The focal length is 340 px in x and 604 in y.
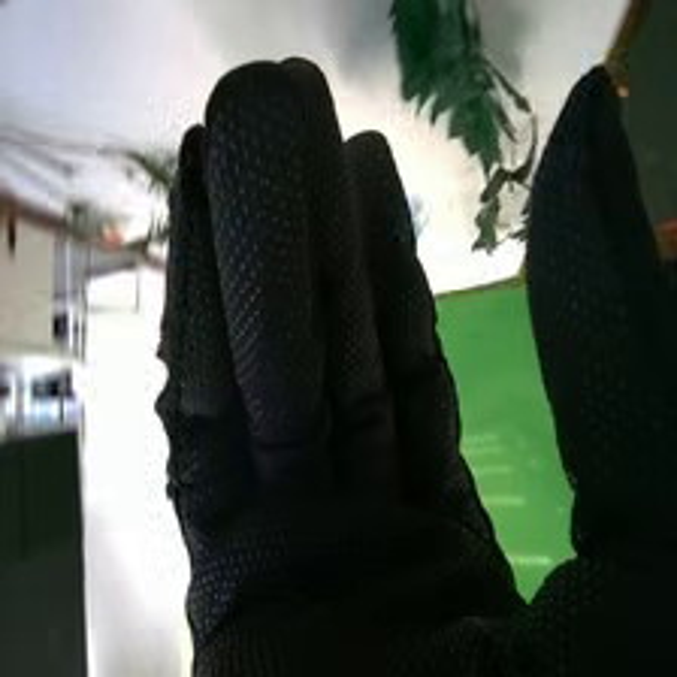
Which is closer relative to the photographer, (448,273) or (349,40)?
(349,40)

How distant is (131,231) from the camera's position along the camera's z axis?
9.30 inches

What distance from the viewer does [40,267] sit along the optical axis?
1831 millimetres

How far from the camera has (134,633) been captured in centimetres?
278.5

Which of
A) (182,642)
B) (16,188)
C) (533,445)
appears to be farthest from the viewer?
(182,642)

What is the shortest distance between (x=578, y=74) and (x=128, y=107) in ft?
0.644

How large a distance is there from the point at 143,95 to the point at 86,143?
46 mm

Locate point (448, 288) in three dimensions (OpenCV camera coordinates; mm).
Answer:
(139, -35, 445)

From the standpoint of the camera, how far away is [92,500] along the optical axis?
2.971 meters

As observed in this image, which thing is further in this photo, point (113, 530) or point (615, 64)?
point (113, 530)

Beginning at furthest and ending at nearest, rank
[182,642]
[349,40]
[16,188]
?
[182,642] → [16,188] → [349,40]

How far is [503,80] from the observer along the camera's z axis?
0.146 m

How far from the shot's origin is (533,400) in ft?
3.933

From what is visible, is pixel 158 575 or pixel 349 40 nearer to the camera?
pixel 349 40

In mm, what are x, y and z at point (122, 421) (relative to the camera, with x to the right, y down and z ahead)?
(-1887, 413, 2915)

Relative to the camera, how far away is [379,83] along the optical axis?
14.3 centimetres

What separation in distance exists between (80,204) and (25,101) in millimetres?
71

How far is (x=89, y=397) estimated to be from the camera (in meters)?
3.041

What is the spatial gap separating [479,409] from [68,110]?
4.216 ft

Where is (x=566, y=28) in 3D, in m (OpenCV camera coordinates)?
(0.086, -0.066, 0.130)

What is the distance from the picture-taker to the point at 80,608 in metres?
0.790

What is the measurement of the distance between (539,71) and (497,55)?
0.023m

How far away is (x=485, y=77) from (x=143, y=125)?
0.152 meters
